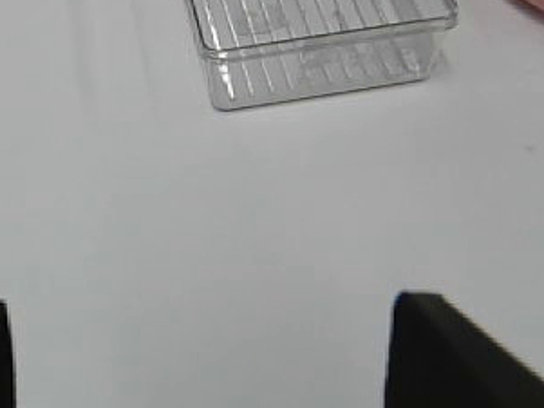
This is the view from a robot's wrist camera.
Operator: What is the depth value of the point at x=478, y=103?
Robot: about 48.4 centimeters
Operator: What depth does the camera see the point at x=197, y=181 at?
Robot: about 44.5 centimeters
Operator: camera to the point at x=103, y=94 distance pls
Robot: about 47.7 centimeters
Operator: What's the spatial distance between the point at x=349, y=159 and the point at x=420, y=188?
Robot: about 3.7 centimeters
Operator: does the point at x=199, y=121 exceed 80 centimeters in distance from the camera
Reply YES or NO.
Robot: NO
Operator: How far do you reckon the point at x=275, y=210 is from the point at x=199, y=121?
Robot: about 6.9 centimeters
